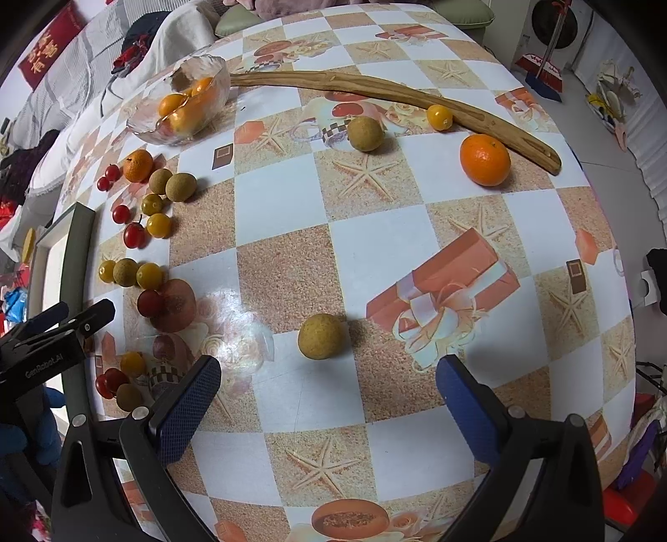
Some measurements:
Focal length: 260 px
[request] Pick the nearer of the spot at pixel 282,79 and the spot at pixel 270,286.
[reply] the spot at pixel 270,286
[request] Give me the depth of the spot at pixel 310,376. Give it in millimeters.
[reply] 146 mm
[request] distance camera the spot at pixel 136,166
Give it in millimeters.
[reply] 187 mm
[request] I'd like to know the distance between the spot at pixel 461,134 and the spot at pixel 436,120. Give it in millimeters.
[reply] 27 mm
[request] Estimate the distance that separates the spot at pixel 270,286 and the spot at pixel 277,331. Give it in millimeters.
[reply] 29 mm
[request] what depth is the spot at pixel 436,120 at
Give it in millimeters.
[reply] 155 mm
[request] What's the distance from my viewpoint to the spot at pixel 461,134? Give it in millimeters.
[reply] 163 mm
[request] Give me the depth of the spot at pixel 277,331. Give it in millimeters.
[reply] 155 mm
